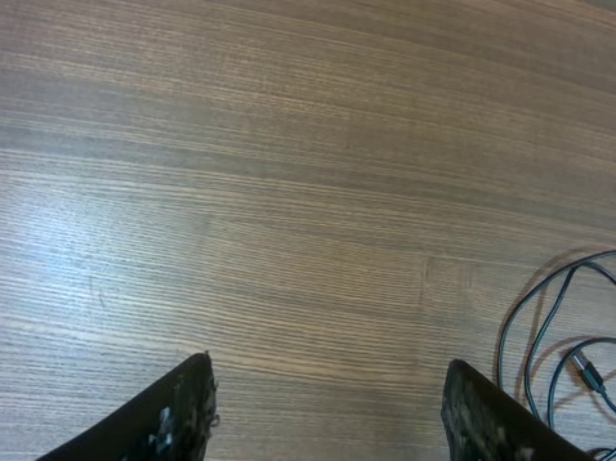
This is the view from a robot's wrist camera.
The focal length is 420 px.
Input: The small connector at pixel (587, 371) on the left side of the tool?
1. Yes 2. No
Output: 2
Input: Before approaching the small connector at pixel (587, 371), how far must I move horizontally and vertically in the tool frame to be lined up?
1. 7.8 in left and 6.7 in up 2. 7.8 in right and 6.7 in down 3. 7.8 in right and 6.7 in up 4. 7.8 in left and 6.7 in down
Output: 2
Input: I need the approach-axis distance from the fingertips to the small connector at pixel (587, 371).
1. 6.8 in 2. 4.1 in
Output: 1
